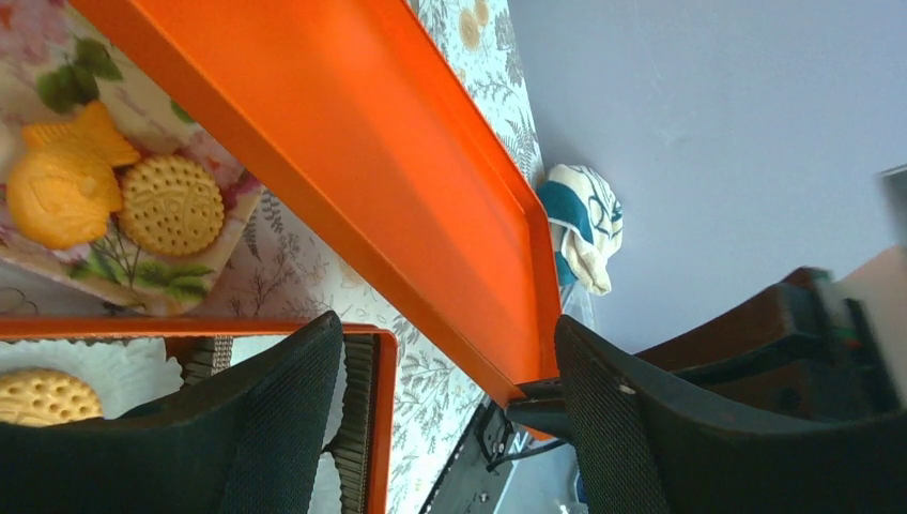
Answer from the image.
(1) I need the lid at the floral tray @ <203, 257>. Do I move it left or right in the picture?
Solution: left
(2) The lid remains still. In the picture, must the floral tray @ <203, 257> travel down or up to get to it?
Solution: up
